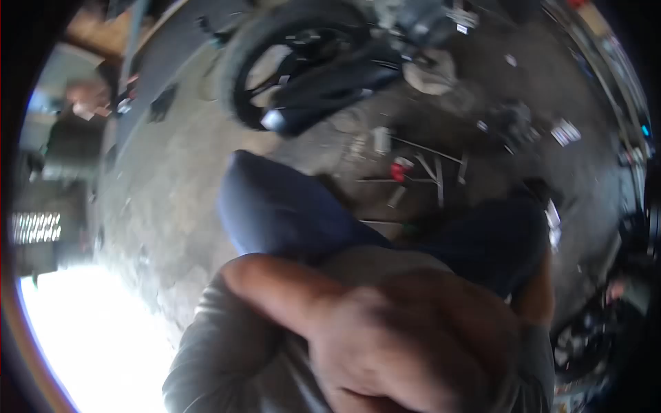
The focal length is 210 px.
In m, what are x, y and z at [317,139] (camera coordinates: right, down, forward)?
(-0.077, -0.253, 0.756)

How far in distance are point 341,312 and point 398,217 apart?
22.02 inches

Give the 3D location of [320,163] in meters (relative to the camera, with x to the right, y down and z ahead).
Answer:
(-0.064, -0.156, 0.754)

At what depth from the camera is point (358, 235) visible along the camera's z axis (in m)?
0.437

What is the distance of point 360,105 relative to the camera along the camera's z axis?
2.311 feet

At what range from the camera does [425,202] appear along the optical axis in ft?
2.238

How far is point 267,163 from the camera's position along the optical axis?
0.382 metres

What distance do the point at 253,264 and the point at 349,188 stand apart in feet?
1.765

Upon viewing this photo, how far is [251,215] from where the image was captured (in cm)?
35.0

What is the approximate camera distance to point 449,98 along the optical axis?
0.665 meters

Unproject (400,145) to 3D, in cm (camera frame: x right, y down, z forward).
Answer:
(22.4, -22.3, 71.5)

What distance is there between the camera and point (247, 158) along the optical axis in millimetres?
366

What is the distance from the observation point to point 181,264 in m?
0.871

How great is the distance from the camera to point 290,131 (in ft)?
1.398

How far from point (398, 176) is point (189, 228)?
0.973 metres
